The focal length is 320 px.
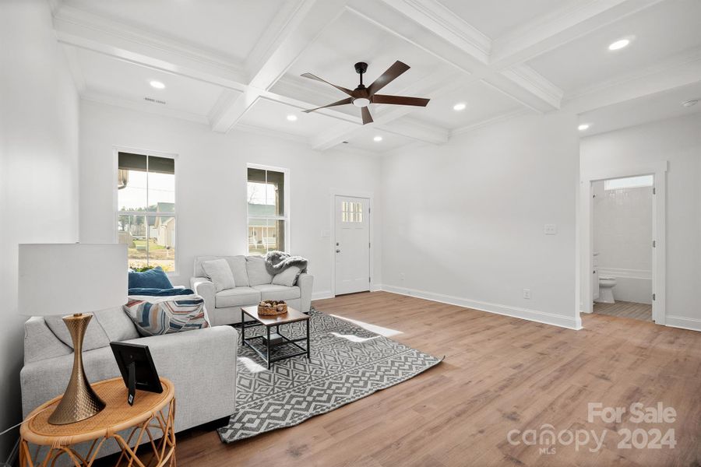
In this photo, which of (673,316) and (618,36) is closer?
(618,36)

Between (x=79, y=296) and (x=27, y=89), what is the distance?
1.56 m

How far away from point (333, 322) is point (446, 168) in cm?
327

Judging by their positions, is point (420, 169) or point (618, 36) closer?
point (618, 36)

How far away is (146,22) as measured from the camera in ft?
8.68

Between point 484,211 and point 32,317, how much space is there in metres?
5.11

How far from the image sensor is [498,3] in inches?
96.7

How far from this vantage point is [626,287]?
18.8 ft

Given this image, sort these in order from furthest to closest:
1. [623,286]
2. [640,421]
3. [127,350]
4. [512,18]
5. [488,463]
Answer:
[623,286] → [512,18] → [640,421] → [488,463] → [127,350]

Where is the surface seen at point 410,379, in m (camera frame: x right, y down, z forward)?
(0.50, 1.22, 2.64)

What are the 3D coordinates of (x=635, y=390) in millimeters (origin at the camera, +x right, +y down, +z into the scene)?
(2211, 1216, 2447)

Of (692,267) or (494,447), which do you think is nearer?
(494,447)

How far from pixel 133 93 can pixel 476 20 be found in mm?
3899

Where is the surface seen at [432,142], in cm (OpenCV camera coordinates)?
(140, -154, 538)

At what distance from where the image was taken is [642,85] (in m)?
3.42

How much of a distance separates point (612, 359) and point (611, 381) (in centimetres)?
60

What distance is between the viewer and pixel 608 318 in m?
4.48

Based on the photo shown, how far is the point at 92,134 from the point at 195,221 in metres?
1.57

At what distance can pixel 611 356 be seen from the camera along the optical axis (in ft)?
10.2

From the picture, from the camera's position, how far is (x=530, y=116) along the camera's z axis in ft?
14.4

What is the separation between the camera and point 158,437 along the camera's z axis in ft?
5.66

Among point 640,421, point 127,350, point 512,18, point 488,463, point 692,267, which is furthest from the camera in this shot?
point 692,267

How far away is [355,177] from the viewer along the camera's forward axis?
6367mm
